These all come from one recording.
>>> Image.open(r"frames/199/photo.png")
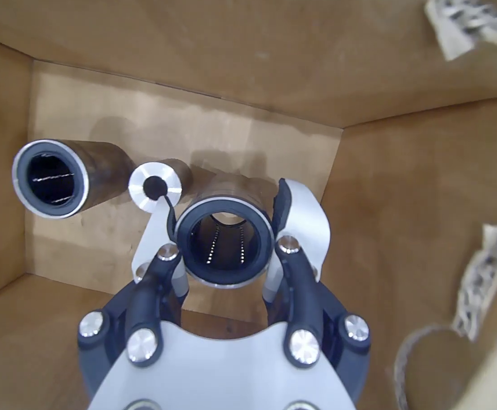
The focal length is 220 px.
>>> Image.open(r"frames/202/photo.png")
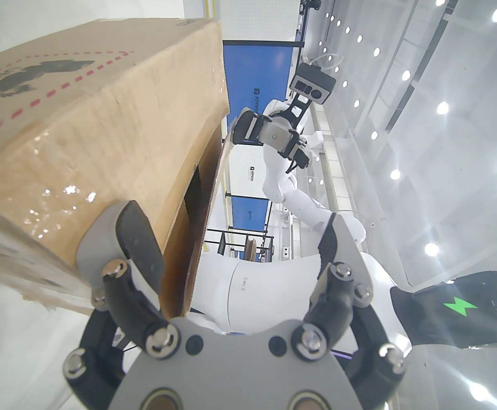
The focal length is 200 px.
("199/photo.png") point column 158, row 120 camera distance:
17.9 cm
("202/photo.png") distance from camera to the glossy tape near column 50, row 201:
5.7 cm
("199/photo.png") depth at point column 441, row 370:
8.1 cm
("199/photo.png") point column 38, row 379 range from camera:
12.2 cm
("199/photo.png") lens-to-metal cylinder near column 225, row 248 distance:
12.6 cm
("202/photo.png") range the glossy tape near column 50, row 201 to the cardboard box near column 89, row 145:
2.6 cm
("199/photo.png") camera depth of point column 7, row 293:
17.3 cm
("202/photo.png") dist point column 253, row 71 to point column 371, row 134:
461.8 cm
